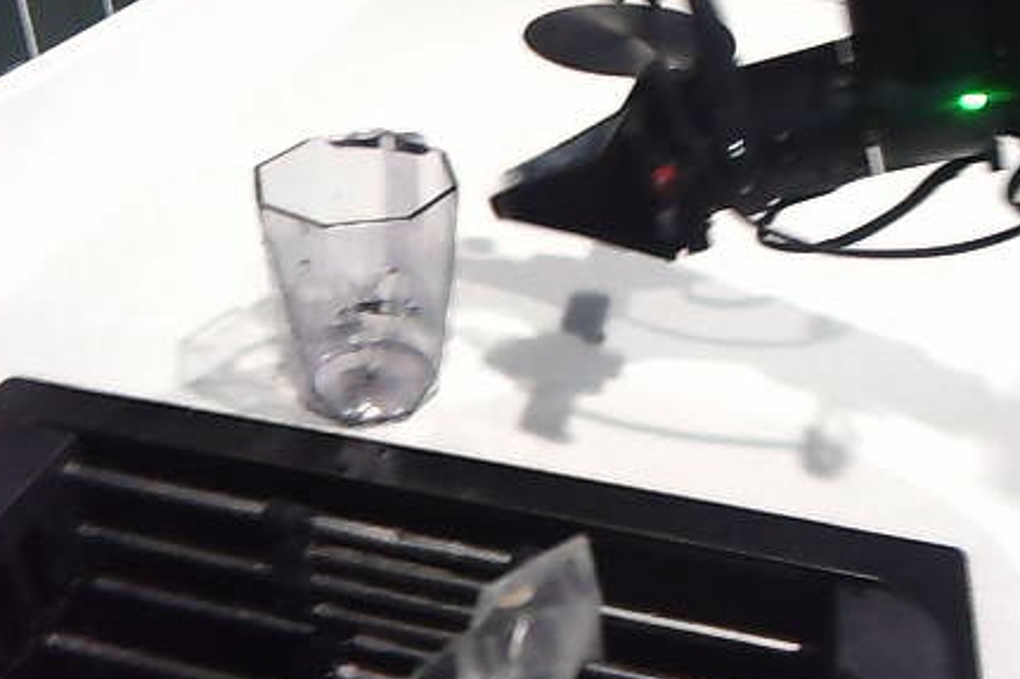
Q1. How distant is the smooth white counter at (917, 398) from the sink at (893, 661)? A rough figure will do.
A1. Just about 157 millimeters.

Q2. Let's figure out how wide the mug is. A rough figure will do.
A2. About 70 millimeters across.

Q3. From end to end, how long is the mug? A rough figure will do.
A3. It's about 122 millimeters long.

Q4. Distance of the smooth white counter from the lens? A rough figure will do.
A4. That's 485 millimeters.

